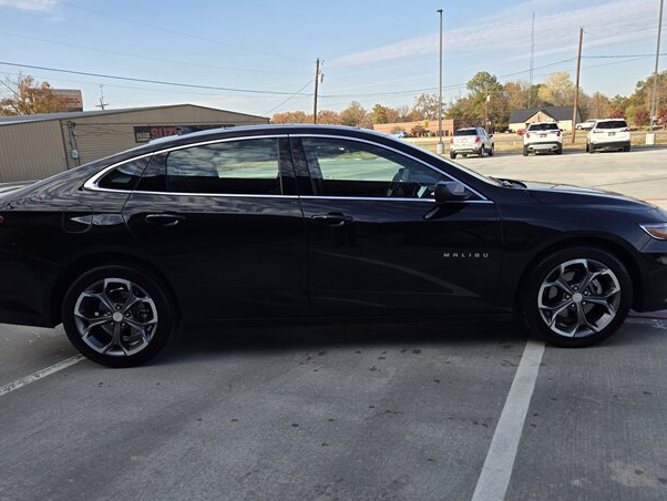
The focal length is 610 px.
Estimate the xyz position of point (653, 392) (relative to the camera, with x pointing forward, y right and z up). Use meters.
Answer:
(3.56, 1.89, -0.84)

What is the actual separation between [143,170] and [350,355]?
1.97m

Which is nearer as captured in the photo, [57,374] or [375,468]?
[375,468]

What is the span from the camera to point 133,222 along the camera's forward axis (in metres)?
4.24

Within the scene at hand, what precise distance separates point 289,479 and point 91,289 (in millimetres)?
2222

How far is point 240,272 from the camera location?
4.26 m

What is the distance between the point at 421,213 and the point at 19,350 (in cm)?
338

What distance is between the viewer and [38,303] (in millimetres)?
4352

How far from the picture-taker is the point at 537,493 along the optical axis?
2614mm

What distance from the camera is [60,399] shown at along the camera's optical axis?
394cm

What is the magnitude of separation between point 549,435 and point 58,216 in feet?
11.3

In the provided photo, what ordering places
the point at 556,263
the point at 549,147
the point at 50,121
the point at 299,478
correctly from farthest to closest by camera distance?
the point at 50,121, the point at 549,147, the point at 556,263, the point at 299,478

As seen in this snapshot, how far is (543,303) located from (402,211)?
119 centimetres

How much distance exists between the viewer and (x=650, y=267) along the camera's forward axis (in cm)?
424

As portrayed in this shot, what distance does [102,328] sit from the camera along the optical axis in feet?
14.4

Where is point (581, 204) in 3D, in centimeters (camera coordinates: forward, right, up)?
(426, 173, 32)

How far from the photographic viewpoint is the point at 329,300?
4.27 m

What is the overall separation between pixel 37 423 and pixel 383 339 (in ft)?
7.98

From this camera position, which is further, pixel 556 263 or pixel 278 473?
pixel 556 263

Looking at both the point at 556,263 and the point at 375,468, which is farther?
the point at 556,263

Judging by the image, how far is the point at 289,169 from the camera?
14.1ft

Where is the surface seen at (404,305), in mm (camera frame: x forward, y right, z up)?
(4261, 500, -383)

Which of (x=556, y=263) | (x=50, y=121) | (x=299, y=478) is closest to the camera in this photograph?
(x=299, y=478)
